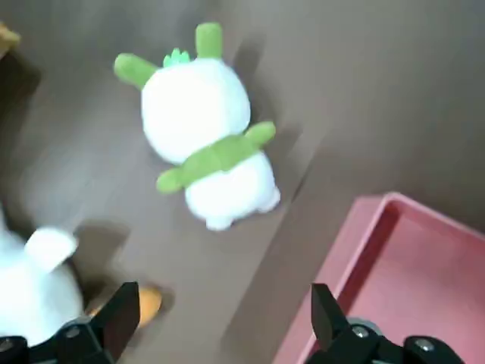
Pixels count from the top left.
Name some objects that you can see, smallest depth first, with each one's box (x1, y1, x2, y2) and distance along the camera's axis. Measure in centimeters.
- white green plush toy: [114, 23, 280, 231]; 31.3 cm
- white plush toy: [0, 212, 83, 346]; 35.2 cm
- pink plastic bin: [273, 193, 485, 364]; 40.1 cm

